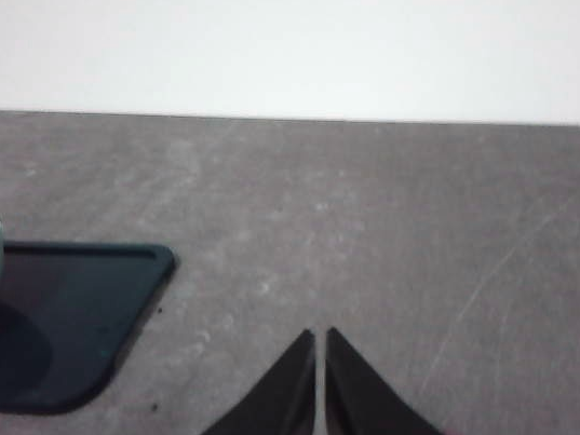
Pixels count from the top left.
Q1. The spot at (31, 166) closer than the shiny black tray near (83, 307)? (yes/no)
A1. no

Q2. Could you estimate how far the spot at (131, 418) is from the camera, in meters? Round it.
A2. 0.26 meters

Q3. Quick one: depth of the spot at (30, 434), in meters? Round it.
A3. 0.26 meters

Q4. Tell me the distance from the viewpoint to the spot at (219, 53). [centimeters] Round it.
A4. 68 centimeters

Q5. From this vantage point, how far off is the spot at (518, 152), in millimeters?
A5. 572 millimeters

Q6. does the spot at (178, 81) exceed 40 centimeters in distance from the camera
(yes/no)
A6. yes

